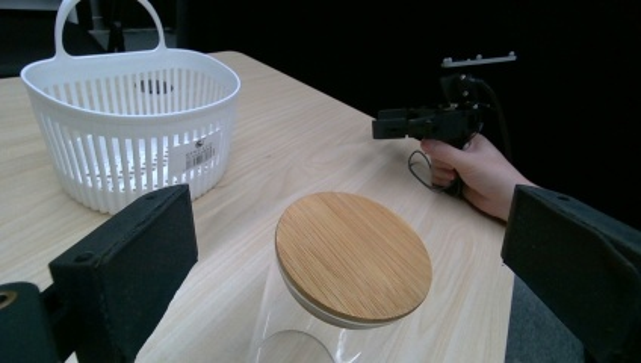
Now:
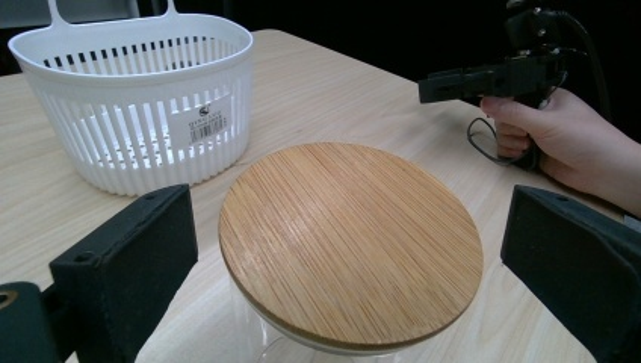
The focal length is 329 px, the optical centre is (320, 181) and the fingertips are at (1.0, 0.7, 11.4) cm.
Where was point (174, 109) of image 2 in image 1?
[176, 143]
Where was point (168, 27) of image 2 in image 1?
[157, 60]
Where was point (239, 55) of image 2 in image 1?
[231, 97]
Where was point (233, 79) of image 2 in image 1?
[224, 116]
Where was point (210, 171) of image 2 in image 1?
[196, 194]
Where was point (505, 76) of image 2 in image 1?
[439, 125]
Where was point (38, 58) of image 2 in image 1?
[42, 85]
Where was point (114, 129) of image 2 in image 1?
[108, 157]
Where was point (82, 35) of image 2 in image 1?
[81, 66]
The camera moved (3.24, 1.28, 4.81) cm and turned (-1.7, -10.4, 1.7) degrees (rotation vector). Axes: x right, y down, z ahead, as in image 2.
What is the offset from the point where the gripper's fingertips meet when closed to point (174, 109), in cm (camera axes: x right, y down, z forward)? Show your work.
In image 1: (176, 143)
Lens distortion: small
Without the rotation = (176, 143) rotated by (1.7, 10.4, -1.7) degrees = (241, 139)
Disparity in x = 241 - 174 = 67 px
Pixels from centre = 241 - 320 = -79 px
Depth = (focal length * move right - pixels from centre * move ahead) / disparity = (329 * 3.24 - (-79) * 4.81) / 67 = (1065.96 - (-379.99)) / 67 = 1445.95 / 67 = 21.6 cm
Right of the camera = (x - centre x) * depth / focal length = (174 - 320) * 21.6 / 329 = -9.6 cm
Down from the camera = (y - centre y) * depth / focal length = (109 - 181) * 21.6 / 329 = -4.7 cm
From the fingertips = (right, down, depth) - fingertips = (-9.6, -4.7, 21.6) - (1.0, 0.7, 11.4) = (-10.6, -5.4, 10.2) cm
If I closed now, would that point be between the fingertips? no
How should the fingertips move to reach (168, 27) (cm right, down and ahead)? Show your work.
In image 1: (157, 60)
Lens distortion: small
Without the rotation = (157, 60) rotated by (1.7, 10.4, -1.7) degrees = (221, 61)
Disparity in x = 221 - 168 = 53 px
Pixels from centre = 221 - 320 = -99 px
Depth = (focal length * move right - pixels from centre * move ahead) / disparity = (329 * 3.24 - (-99) * 4.81) / 53 = (1065.96 - (-476.19)) / 53 = 1542.15 / 53 = 29.1 cm
Right of the camera ≈ -13.6 cm
Down from the camera ≈ -13.8 cm
From the fingertips = (right, down, depth) - fingertips = (-13.6, -13.8, 29.1) - (1.0, 0.7, 11.4) = (-14.6, -14.5, 17.7) cm
If I closed now, would that point be between the fingertips? no
